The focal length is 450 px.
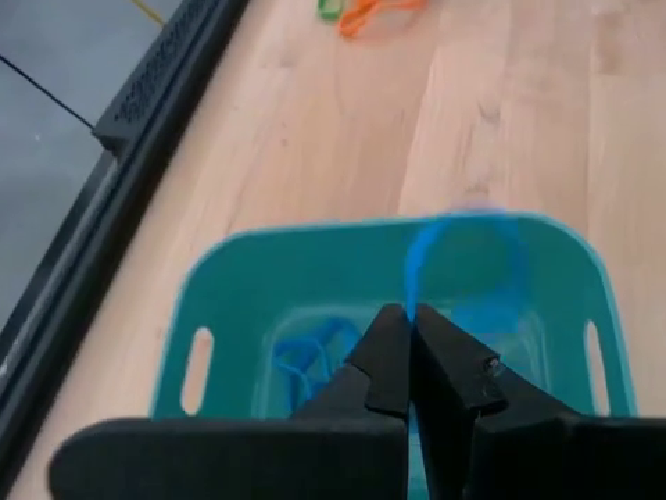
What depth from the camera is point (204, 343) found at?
20.0cm

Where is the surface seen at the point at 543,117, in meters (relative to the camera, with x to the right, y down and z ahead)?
(0.117, -0.074, 0.242)

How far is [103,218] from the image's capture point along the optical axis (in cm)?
27.4

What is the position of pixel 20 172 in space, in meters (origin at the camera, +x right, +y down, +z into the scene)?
(-1.186, -0.293, 1.790)

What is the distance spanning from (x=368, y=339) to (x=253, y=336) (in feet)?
0.45

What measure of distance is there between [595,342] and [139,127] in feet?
0.95

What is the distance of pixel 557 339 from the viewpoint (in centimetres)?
17.3

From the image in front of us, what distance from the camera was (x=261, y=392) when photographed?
20.7cm

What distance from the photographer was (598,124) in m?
0.23

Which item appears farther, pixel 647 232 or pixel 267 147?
pixel 267 147

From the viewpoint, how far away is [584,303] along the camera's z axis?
0.15 metres

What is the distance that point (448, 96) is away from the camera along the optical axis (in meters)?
0.27

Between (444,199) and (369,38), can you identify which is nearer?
(444,199)

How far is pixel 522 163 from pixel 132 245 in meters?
0.23

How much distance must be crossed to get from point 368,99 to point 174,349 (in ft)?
0.63

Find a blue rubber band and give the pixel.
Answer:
(415,274)

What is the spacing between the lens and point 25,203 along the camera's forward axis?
169.6 centimetres

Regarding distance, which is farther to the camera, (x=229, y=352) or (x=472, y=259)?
(x=229, y=352)
